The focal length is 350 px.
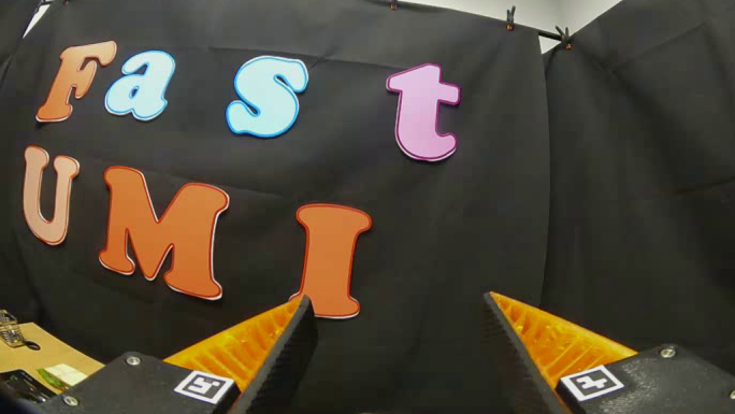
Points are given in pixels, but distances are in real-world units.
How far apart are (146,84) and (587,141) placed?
1010 mm

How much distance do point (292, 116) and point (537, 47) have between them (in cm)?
62.7

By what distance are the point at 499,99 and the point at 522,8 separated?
1.529m

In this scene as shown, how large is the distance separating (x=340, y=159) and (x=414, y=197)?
16.3 centimetres

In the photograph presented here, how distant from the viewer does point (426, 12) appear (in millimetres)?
687

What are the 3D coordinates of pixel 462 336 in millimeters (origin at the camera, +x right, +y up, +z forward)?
(188, -313, 655)

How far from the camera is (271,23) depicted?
664mm

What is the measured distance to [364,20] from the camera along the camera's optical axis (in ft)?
2.208

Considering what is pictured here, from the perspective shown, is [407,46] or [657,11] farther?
[407,46]

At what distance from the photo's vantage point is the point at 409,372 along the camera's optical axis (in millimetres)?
662

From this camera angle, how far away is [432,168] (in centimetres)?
65.6

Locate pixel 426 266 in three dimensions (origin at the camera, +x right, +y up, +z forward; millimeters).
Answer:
(110, -132, 649)

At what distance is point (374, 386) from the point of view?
66.7 centimetres

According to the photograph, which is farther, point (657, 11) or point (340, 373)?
point (340, 373)

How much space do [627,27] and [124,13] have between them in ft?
4.323

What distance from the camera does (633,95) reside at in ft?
1.513

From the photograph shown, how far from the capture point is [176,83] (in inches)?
25.55

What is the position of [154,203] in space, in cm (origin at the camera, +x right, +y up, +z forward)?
(-45.5, -1.4, 63.4)

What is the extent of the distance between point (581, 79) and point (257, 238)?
0.796 meters

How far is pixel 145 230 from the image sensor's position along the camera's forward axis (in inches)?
24.97
